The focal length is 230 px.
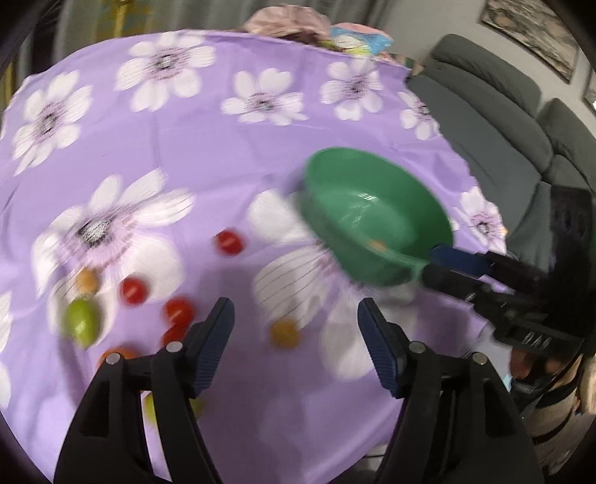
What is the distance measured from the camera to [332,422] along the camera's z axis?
14.4 cm

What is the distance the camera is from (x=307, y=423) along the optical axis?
0.468ft

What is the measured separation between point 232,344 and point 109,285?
0.143m

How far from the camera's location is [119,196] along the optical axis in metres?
0.235

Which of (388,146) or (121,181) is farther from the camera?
(388,146)

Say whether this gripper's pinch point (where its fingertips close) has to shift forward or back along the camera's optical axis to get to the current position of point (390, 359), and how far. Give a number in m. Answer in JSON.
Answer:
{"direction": "back", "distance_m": 0.060}

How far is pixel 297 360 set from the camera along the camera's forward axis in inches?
7.11

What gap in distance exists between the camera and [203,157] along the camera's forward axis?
1.071 ft

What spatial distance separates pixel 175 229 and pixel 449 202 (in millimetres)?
668

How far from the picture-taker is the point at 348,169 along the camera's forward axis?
327 mm

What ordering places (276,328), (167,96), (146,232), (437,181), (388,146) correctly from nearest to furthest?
(276,328) → (146,232) → (167,96) → (437,181) → (388,146)

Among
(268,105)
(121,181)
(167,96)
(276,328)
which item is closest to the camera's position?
(276,328)

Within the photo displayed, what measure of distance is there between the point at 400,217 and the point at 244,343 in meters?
0.293

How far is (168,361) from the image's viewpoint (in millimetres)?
62

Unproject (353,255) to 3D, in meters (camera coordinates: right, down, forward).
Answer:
(0.051, 0.012, 0.211)

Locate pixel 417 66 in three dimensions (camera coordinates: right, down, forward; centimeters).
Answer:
(58.5, -87.5, 75.9)

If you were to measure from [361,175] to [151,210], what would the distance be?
0.972 feet

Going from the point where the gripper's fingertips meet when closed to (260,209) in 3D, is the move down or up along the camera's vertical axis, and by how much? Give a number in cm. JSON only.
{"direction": "up", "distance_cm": 7.3}

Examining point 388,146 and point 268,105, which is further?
point 388,146

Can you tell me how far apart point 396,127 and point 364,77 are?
20.3cm

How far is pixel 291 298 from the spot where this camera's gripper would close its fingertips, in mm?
89

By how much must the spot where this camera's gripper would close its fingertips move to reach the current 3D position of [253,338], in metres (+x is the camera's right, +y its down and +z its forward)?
(-0.040, 0.049, 0.056)

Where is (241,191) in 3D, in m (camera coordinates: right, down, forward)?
(-0.070, -0.063, 0.265)

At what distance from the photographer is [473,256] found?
153 millimetres

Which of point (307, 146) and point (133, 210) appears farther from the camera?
point (307, 146)

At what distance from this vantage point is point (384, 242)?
1.030 feet

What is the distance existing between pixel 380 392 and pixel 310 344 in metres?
0.079
